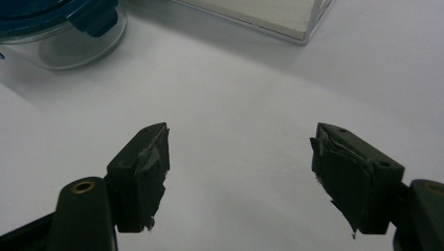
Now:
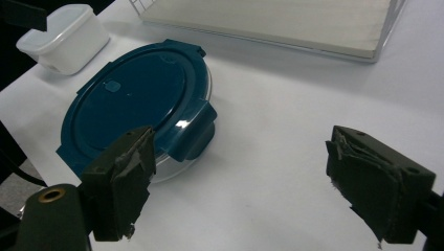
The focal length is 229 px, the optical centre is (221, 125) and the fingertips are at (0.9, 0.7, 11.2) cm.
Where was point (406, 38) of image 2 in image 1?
[334, 26]
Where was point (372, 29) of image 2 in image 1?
[305, 12]
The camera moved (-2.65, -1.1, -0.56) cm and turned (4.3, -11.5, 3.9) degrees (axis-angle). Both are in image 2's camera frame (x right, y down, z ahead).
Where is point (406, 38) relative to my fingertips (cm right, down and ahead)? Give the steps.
In image 1: (334, 26)
Lens distortion: small, but there's too little parallax to triangulate reliably
Depth by eye ≈ 23.2 cm
Right of the camera ≈ 19.0 cm
Down from the camera ≈ -9.0 cm
Offset = (right, down, depth) - fingertips = (19.0, -9.0, 23.2) - (0.9, 0.7, 11.2) = (18.1, -9.7, 12.0) cm
Is that point where the fingertips would close? no
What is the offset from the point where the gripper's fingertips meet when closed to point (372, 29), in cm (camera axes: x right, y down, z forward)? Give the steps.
In image 1: (305, 12)
Lens distortion: small
Corrected for the turn = (305, 12) rotated by (-4.3, 11.5, -3.9) degrees = (350, 16)
Parallax in x = 350 - 372 = -22 px
Pixels from centre = 350 - 221 = 129 px
Depth = (focal length · move right - pixels from centre · move ahead) / parallax = (229 · (-2.65) - 129 · (-0.56)) / (-22) = (-606.85 - (-72.24)) / (-22) = -534.61 / (-22) = 24.3 cm
Right of the camera ≈ 16.2 cm
Down from the camera ≈ -10.3 cm
Offset = (right, down, depth) - fingertips = (16.2, -10.3, 24.3) - (0.9, 0.7, 11.2) = (15.3, -11.0, 13.1) cm
Is that point where the fingertips would close? no
